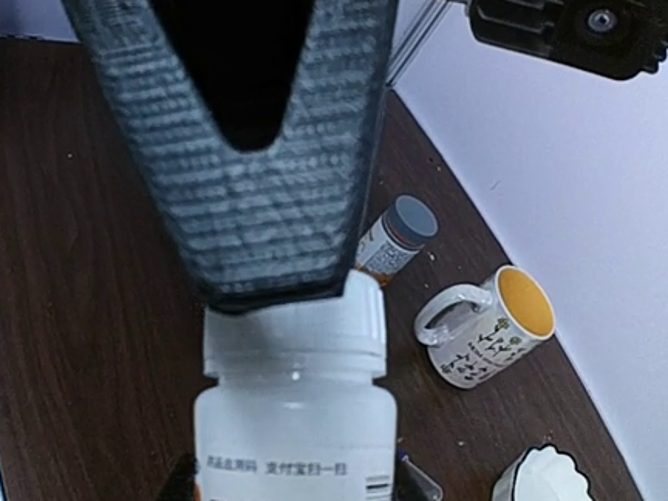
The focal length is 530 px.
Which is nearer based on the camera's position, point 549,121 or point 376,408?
point 376,408

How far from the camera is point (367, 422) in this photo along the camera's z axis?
6.8 cm

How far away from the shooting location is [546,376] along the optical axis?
0.656 metres

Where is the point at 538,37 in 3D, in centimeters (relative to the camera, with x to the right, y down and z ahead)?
(5.2, -5.2, 11.8)

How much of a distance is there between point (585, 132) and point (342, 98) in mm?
757

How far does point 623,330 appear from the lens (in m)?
0.672

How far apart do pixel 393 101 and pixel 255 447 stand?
905mm

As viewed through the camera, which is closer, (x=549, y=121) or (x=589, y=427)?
(x=589, y=427)

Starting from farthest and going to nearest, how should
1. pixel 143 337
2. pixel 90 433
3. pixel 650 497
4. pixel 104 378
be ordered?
pixel 650 497
pixel 143 337
pixel 104 378
pixel 90 433

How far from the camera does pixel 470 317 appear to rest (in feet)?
1.674

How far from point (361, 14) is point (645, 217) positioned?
0.724 m

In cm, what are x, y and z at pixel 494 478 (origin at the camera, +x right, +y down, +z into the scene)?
(17.0, 24.1, 50.4)

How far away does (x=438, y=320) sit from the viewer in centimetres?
55.8

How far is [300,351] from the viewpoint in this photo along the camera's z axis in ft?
0.225

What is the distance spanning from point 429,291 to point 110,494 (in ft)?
1.408

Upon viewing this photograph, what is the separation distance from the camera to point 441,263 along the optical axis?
678mm

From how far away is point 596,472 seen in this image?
59.3 centimetres

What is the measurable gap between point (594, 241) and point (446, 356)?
1.093 ft

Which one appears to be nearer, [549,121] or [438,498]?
[438,498]

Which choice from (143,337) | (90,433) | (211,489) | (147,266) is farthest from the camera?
(147,266)

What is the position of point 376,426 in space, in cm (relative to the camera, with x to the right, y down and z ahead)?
(0.6, 2.4, 6.9)

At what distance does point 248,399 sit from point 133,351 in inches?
14.26

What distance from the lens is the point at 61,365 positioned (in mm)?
351
